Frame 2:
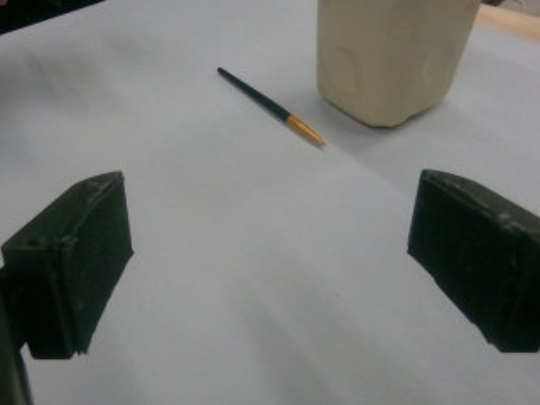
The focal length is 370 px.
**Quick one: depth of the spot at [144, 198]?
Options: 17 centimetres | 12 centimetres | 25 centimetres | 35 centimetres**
25 centimetres

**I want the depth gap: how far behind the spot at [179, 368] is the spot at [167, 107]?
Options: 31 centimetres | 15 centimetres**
15 centimetres

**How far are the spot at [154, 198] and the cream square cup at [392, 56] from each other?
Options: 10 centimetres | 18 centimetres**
18 centimetres

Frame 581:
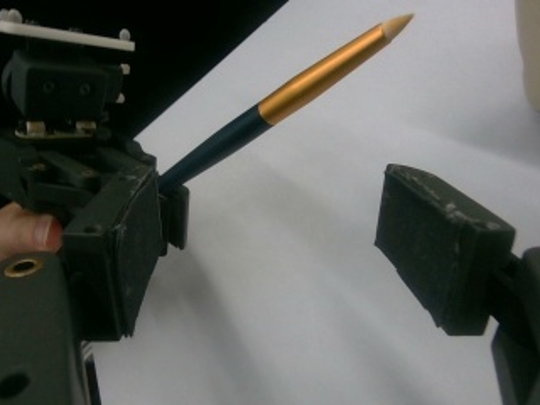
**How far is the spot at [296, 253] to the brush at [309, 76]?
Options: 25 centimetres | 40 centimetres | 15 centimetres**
15 centimetres

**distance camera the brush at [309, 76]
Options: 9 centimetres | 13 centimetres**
9 centimetres

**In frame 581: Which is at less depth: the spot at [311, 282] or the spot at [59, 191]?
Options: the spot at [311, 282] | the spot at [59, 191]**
the spot at [59, 191]

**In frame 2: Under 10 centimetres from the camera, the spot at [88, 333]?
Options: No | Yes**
Yes

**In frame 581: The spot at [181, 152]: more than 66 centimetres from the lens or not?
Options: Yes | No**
No

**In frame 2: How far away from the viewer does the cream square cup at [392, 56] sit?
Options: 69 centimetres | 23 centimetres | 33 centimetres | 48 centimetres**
23 centimetres

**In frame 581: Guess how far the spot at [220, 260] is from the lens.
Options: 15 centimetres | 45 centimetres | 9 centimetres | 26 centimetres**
26 centimetres

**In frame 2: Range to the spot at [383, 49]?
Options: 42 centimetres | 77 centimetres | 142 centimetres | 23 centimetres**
23 centimetres

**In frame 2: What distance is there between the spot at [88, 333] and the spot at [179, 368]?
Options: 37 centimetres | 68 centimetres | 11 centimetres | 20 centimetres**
11 centimetres

